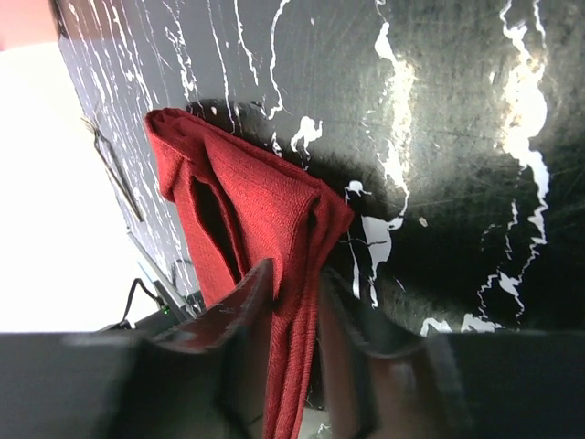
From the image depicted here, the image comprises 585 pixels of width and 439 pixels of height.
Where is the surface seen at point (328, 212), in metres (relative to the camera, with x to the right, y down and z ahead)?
(0.012, -0.004, 0.131)

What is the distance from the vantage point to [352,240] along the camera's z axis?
0.463ft

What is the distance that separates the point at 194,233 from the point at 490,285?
18.5 centimetres

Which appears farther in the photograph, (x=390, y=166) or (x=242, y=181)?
(x=242, y=181)

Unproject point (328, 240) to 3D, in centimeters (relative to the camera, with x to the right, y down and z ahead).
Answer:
(1.2, 0.7, 13.7)

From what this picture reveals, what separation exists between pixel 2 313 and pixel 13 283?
0.067 meters

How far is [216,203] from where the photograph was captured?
0.678ft

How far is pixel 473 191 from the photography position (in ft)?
0.301

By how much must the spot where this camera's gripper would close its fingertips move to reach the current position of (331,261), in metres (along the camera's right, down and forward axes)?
(0.017, -0.003, 0.010)

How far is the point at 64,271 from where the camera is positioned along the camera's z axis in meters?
0.756

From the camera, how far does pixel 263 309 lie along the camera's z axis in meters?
0.093

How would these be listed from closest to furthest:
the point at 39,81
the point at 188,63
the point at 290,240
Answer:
the point at 290,240
the point at 188,63
the point at 39,81

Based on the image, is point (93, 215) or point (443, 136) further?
point (93, 215)

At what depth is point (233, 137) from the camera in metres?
0.185

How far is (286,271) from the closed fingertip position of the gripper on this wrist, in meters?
0.008

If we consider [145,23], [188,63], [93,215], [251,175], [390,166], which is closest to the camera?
[390,166]

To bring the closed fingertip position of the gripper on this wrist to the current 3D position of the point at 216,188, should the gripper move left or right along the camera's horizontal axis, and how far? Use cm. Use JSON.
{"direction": "left", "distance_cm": 4.1}

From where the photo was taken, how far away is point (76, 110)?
0.662 meters

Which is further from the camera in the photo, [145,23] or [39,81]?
[39,81]

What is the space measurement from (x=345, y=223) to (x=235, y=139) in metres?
0.081

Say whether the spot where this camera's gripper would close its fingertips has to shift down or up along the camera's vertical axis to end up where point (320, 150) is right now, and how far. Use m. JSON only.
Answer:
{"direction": "up", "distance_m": 0.047}

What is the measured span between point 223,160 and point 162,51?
11.1 cm

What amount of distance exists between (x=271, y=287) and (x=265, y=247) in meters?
0.041

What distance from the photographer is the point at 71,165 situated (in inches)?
27.22

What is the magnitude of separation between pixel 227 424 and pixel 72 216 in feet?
2.635

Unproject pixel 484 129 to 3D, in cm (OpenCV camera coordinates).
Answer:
(4.4, -2.2, 8.4)

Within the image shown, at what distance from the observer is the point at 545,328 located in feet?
0.295
